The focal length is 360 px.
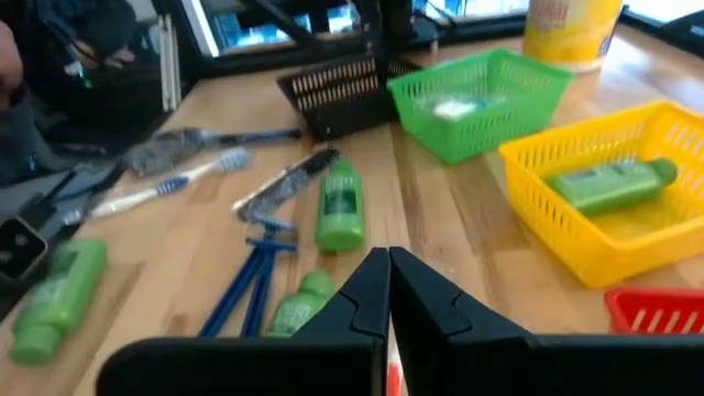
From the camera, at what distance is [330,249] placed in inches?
10.94

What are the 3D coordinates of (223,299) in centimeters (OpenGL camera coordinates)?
(-9.5, -6.9, -24.9)

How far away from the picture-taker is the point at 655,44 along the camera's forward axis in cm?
50.5

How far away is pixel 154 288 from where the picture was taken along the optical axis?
0.277 m

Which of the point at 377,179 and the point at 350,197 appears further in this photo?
the point at 377,179

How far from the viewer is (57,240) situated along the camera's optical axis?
12.71 inches

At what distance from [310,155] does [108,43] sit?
129.0cm

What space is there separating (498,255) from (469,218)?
43 mm

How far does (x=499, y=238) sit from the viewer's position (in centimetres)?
27.5

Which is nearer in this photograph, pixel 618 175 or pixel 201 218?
pixel 618 175

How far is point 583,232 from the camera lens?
20.7 centimetres

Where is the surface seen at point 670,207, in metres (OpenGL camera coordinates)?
(0.237, -0.006, -0.273)

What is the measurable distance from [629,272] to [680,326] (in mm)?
58

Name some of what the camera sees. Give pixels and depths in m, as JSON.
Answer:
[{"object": "toothbrush", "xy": [165, 188], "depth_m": 0.373}, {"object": "blue razor", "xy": [248, 279], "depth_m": 0.265}]

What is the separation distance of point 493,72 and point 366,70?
15.9cm

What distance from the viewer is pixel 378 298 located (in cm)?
7.1

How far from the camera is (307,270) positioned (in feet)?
0.896

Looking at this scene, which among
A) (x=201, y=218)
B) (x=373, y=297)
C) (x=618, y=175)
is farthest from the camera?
(x=201, y=218)
